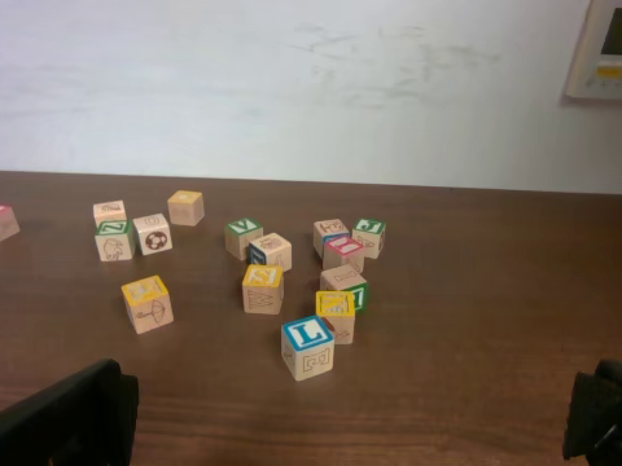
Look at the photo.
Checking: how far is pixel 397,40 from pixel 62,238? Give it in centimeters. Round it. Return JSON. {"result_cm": 46}
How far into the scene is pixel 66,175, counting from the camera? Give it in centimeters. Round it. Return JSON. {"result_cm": 62}
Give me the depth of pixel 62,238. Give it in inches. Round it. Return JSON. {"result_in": 19}
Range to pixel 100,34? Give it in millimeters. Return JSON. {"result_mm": 539}
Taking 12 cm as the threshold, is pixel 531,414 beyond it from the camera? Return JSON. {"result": true}
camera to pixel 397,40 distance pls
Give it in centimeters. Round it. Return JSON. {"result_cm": 53}
